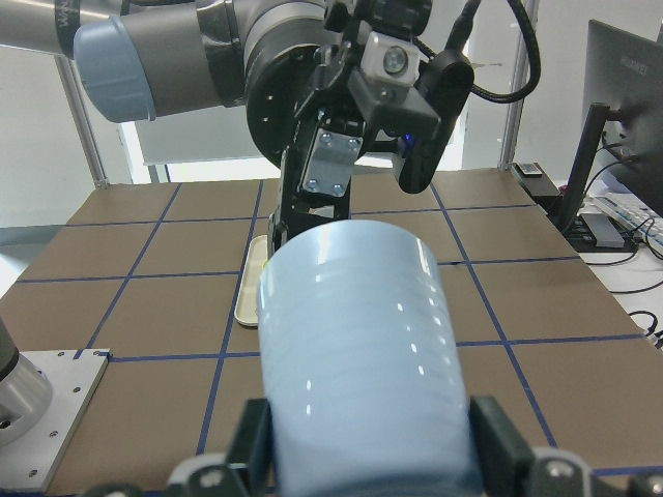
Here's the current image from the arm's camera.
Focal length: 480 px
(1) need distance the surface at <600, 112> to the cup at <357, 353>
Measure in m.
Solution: 1.182 meters
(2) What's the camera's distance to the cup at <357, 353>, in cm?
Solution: 13.3 centimeters
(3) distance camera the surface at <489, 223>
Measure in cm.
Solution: 115.7 centimeters
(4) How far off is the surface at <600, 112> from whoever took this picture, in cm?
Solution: 109.3 centimeters
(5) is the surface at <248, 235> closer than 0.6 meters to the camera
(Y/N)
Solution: N
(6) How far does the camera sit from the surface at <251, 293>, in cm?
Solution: 95.0 centimeters
